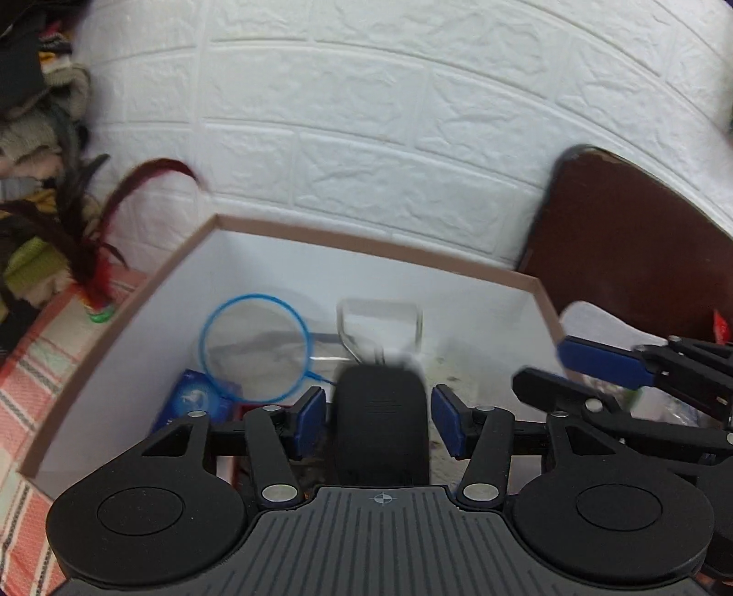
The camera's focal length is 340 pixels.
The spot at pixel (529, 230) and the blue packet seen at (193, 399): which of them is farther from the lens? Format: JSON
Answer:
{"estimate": "spot at pixel (529, 230)"}
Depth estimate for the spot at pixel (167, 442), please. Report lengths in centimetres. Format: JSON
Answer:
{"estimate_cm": 7.3}
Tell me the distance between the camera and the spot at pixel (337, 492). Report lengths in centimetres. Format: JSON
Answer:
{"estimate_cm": 6.1}
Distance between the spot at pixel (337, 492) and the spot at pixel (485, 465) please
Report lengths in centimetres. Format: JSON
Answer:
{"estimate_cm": 3.3}
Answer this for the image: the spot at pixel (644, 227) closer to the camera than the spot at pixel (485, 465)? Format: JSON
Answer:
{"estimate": false}
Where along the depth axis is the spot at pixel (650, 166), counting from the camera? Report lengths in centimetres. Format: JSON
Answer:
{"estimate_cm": 21.7}
